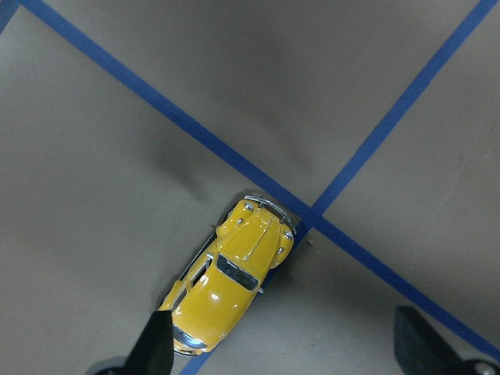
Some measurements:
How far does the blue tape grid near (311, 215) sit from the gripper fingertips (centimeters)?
about 9.2 centimetres
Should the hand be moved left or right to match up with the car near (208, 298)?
left
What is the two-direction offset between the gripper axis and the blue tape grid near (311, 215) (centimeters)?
2.6 centimetres right and 3.1 centimetres up
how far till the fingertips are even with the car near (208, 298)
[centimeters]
about 4.1 centimetres
